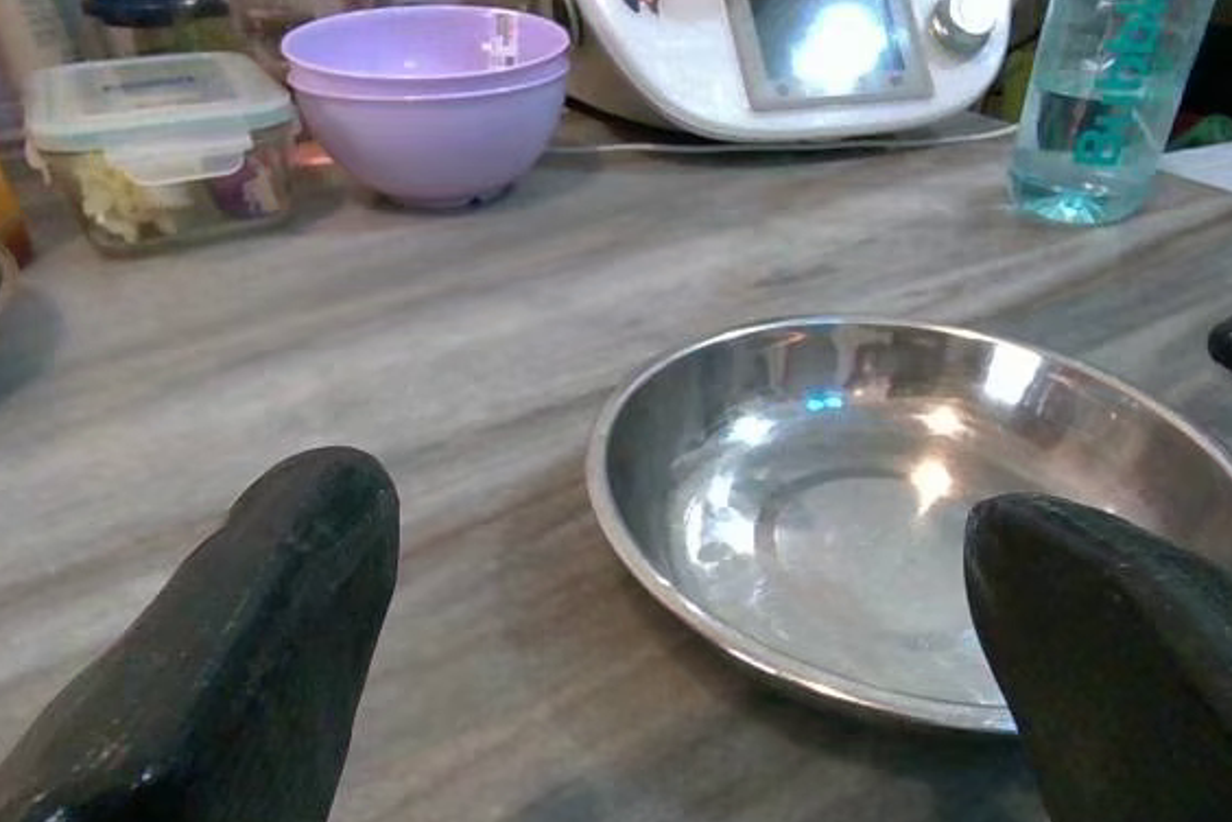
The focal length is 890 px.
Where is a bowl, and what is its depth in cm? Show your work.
Position in the image: (431, 149)
Endpoints: (329, 151), (549, 138)
Size in pixels = sqrt((549 - 329)^2 + (151 - 138)^2) = 220 px
Real size: about 10.5 cm
Distance = focal length * real size / size in pixels = 890 * 10.5 / 220 = 42.5 cm
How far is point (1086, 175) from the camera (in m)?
0.427
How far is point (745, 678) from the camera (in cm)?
19.1
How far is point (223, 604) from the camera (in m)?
0.066
